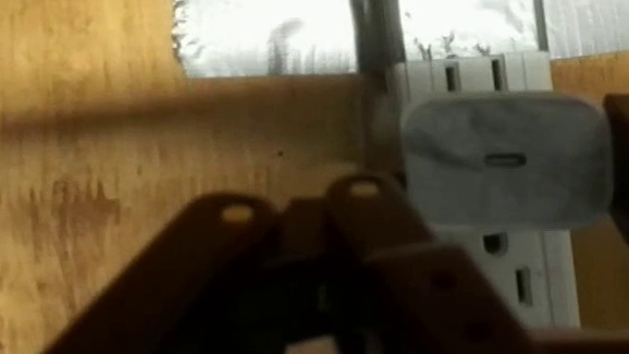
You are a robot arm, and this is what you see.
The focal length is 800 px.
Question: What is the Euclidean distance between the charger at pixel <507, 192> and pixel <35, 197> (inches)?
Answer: 5.6

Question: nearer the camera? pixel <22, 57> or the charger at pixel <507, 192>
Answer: charger at pixel <507, 192>

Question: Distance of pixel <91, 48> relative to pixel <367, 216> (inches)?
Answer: 5.8

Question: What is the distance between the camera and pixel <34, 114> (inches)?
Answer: 9.4

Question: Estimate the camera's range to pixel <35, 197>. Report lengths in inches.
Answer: 9.4

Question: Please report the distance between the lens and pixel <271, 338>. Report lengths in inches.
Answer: 4.8

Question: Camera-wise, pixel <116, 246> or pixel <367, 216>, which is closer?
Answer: pixel <367, 216>

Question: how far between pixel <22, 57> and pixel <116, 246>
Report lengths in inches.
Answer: 2.4

